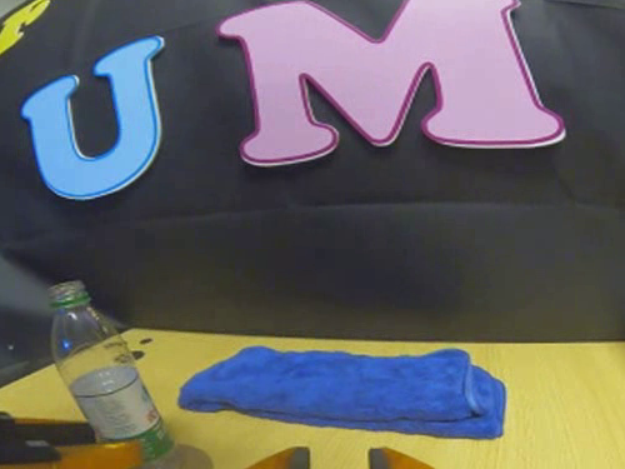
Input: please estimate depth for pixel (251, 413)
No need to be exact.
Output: It's roughly 15 in from the lens.
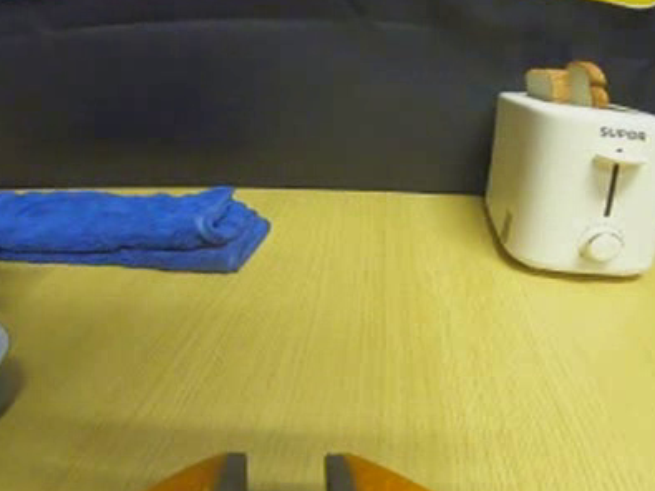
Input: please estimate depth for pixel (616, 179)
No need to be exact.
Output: It's roughly 14 in from the lens.
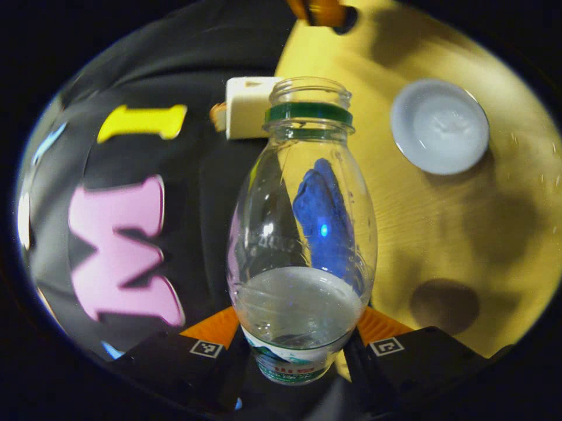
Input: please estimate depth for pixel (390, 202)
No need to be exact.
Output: It's roughly 7 in from the lens.
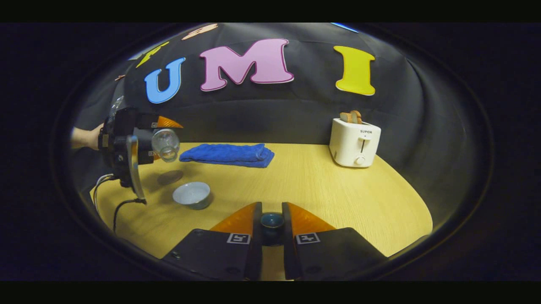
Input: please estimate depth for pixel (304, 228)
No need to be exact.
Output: It's roughly 3 in from the lens.
